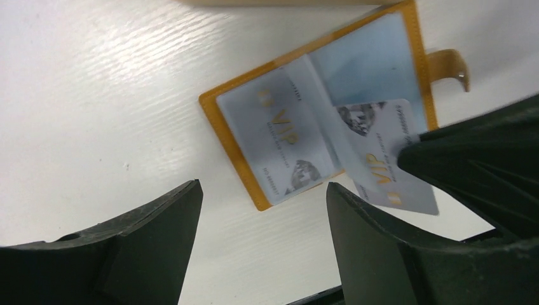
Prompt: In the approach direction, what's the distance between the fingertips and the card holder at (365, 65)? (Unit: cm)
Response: 9.4

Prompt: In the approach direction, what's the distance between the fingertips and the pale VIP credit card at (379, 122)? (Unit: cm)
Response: 2.9

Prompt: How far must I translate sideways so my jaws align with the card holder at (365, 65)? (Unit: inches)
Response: 2.8 right

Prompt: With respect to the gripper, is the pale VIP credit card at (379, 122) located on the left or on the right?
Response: right

